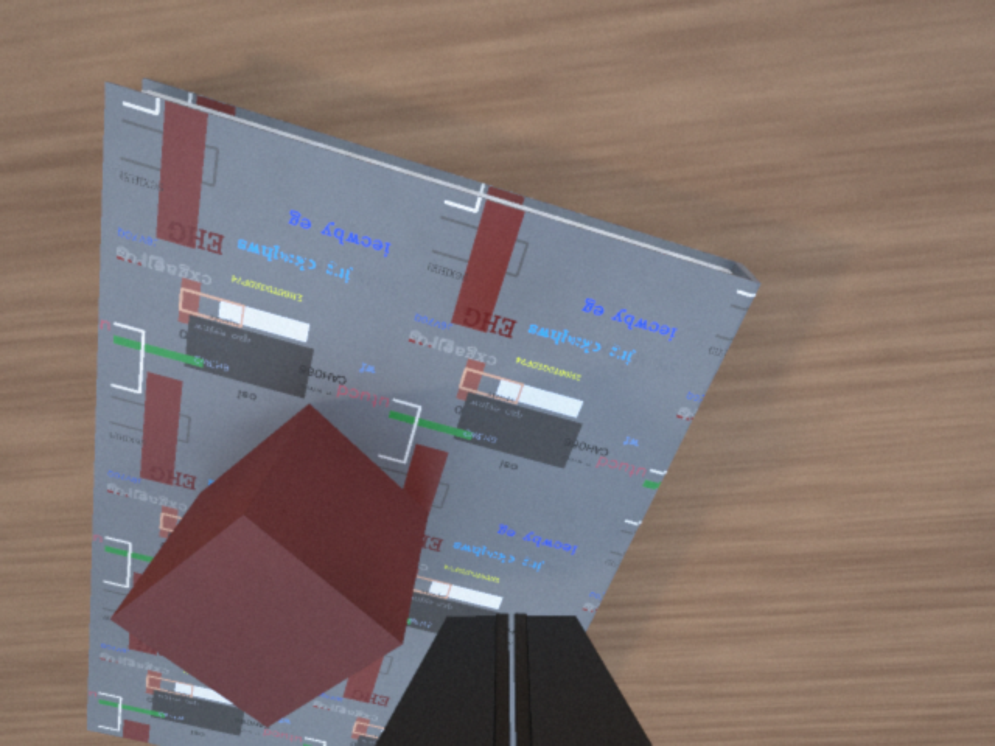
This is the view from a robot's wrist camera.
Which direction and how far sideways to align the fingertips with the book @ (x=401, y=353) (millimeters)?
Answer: My estimate is 24 mm to the left.
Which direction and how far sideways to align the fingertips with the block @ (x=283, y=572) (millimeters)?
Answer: My estimate is 43 mm to the left.
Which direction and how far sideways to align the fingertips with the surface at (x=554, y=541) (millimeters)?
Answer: My estimate is 12 mm to the right.
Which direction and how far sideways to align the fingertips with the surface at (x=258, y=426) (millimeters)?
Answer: My estimate is 60 mm to the left.
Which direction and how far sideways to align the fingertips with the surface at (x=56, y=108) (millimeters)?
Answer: My estimate is 98 mm to the left.
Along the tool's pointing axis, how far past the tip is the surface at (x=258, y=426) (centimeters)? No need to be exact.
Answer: About 6 cm.
